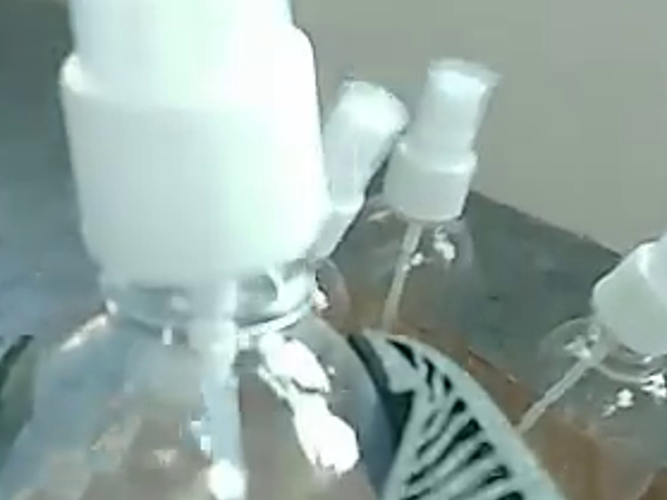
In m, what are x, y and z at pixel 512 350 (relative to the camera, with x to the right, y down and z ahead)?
(0.068, 0.038, 0.430)

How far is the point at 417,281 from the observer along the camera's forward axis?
0.313m

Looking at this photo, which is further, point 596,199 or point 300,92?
point 596,199

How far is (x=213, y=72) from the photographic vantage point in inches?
3.36

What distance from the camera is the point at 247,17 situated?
3.36 inches

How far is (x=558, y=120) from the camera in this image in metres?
0.487

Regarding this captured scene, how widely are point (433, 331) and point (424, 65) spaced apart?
0.666ft

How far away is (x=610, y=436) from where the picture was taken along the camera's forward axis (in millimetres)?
284

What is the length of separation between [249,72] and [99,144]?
0.014 metres

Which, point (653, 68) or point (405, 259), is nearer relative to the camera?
point (405, 259)

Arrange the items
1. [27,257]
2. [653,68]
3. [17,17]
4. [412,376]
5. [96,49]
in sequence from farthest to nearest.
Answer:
1. [17,17]
2. [653,68]
3. [27,257]
4. [412,376]
5. [96,49]

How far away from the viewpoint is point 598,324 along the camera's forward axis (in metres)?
0.278

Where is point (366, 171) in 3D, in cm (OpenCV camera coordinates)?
(0.8, -1.9, 25.8)

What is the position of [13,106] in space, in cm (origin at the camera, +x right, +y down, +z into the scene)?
(-14.8, -6.6, 48.4)

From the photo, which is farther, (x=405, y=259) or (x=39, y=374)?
(x=405, y=259)

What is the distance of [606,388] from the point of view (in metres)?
0.282

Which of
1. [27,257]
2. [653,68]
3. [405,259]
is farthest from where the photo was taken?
[653,68]

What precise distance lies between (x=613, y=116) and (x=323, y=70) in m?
0.139

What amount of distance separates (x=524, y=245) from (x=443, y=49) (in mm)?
96

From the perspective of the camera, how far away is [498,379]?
13.79 inches

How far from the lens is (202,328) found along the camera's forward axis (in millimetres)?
96
